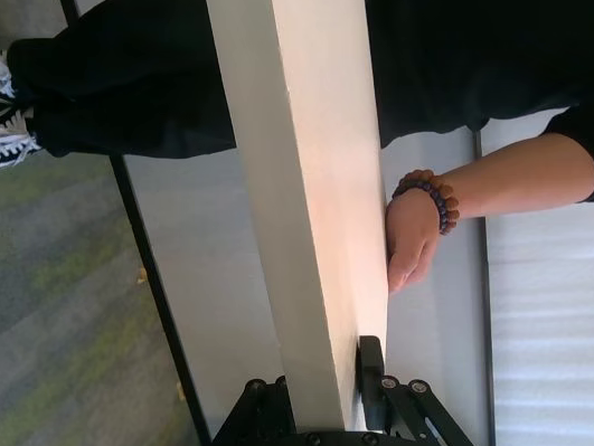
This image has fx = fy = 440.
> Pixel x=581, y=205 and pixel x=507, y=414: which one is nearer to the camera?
Pixel x=581, y=205
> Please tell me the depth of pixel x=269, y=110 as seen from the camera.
About 105 millimetres
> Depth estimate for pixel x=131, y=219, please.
About 1195 millimetres
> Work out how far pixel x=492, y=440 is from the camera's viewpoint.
About 1295 millimetres
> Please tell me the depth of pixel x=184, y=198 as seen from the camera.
About 1172 millimetres
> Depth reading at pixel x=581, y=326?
About 1143 millimetres
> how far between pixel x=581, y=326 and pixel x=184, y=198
About 1108 millimetres
